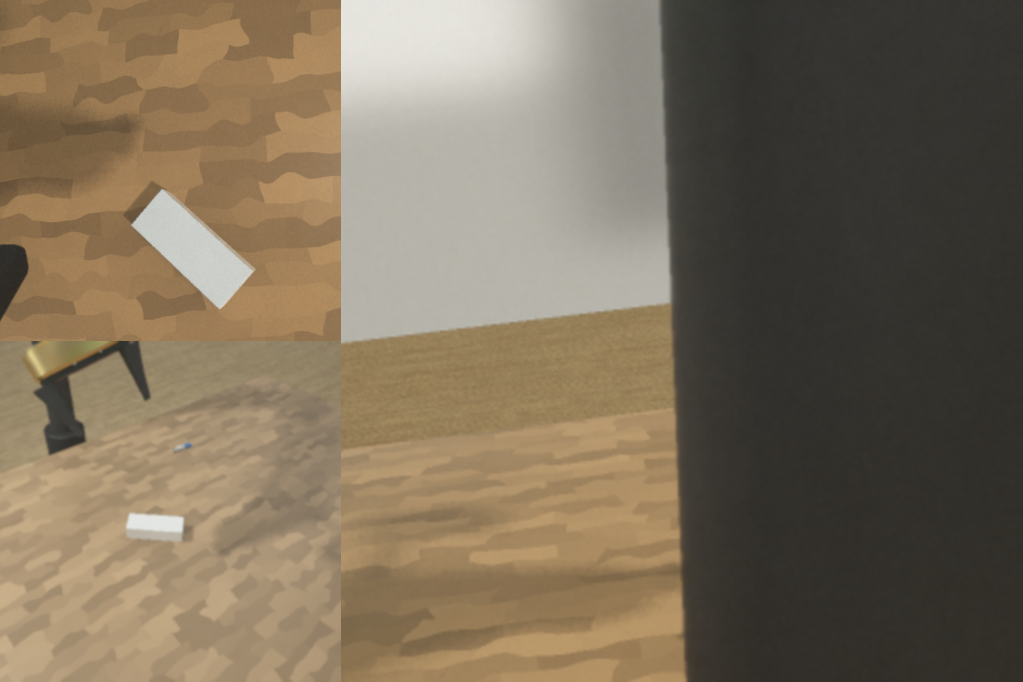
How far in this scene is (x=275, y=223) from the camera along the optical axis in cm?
33.3

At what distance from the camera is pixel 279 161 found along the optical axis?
0.339 meters

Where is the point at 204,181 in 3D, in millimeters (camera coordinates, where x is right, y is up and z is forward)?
(27, -8, 354)

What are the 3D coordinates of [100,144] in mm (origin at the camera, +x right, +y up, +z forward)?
(-58, 22, 386)

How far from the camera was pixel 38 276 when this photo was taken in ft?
1.253

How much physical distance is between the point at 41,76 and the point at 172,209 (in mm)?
181

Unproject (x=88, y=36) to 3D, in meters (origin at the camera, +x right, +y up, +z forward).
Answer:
(-0.072, 0.118, 0.406)

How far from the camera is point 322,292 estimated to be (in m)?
0.315

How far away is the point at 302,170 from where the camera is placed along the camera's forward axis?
333 millimetres

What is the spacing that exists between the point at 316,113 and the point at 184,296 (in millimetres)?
174

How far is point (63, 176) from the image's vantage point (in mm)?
391

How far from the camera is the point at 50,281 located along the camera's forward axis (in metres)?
0.378

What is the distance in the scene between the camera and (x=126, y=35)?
395 mm

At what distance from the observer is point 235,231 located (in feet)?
1.118
